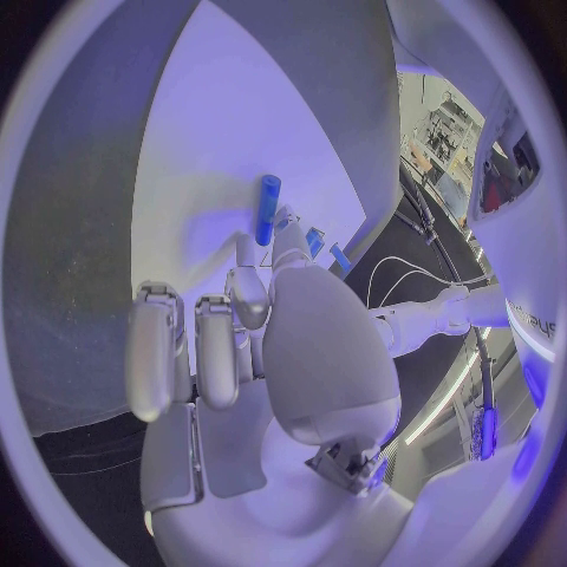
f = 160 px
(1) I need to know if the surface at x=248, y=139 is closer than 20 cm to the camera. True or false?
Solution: True.
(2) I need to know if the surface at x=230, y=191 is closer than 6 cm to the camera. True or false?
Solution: False.
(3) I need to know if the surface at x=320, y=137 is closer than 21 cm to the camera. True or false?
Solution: True.
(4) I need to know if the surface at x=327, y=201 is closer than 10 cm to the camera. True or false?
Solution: False.
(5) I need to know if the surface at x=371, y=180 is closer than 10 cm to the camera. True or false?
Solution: False.
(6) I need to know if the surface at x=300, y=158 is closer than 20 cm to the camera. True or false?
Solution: True.
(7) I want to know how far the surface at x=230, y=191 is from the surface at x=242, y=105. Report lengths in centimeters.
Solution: 4.7 cm.
